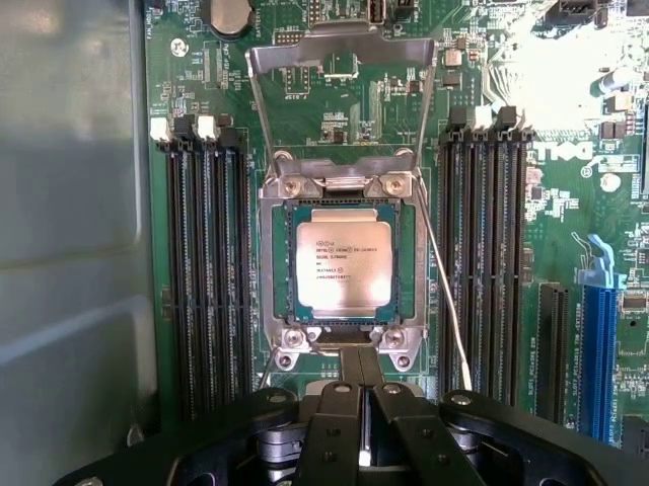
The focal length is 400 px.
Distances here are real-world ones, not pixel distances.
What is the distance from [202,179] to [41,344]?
90 millimetres

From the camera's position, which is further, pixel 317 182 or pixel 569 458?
pixel 317 182

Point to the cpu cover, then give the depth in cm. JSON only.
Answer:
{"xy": [341, 45], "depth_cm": 12.1}

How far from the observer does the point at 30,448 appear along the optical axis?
0.402ft

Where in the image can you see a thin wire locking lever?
(449, 300)

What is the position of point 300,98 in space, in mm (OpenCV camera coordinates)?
(-11, -68, 180)

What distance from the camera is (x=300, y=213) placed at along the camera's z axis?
0.178 metres

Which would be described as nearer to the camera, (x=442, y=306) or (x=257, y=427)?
(x=257, y=427)

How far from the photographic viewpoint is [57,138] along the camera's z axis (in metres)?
0.129

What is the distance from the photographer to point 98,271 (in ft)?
0.498

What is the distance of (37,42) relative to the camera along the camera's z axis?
12.1cm

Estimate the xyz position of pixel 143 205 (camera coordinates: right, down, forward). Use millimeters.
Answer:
(-83, -20, 182)

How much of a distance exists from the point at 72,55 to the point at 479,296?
7.34 inches

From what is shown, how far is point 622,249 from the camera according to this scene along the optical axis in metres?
0.180

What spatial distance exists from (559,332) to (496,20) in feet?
0.462

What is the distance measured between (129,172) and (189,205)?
0.094 ft

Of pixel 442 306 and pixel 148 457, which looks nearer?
pixel 148 457

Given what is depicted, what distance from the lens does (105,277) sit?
157 mm

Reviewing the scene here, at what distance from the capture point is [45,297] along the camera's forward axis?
124 millimetres
